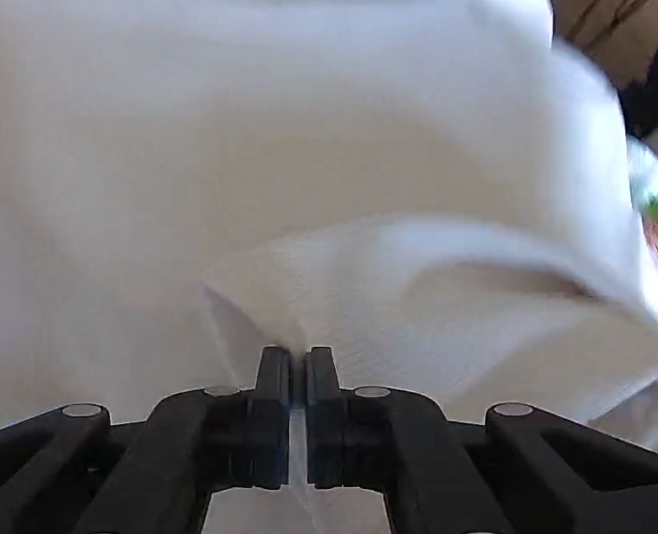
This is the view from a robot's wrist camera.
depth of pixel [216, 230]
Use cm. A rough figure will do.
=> 20 centimetres
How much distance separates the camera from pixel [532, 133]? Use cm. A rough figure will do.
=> 28 centimetres
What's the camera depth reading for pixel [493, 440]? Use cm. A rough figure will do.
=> 9 centimetres
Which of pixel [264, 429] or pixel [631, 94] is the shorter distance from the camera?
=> Pixel [264, 429]
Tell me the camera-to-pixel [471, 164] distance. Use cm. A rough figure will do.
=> 26 centimetres
